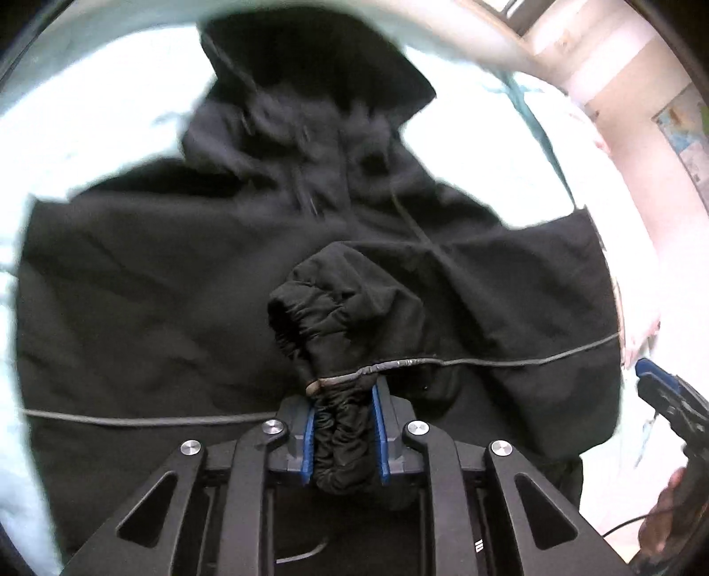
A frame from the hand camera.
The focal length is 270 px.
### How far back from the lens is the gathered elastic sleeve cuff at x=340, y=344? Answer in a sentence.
I'd say 105 mm.

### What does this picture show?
It shows a dark gripper with blue pads grasping part of a black garment laid out on a pale surface.

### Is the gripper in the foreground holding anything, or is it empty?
It is closed around a bunched-up part of the black fabric.

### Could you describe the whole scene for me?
A black jacket with thin grey piping is spread out on a pale, bluish-white surface that looks like a bed, and a dark gripper with blue pads is pinching part of it. At the right edge, a hand is near another dark device with a blue tip. A pale wall with a colourful picture or map on it is visible in the upper right.

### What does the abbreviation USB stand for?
Universal Serial Bus

